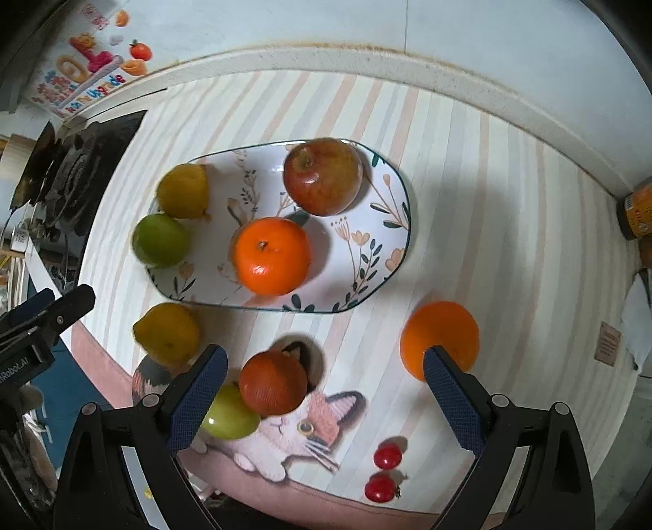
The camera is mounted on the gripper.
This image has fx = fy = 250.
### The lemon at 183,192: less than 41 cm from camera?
Yes

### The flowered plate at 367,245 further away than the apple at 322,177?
Yes

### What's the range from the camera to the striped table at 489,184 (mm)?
208

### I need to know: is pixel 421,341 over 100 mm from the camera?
Yes

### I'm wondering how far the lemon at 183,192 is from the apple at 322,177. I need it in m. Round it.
0.13

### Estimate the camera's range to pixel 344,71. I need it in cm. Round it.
25

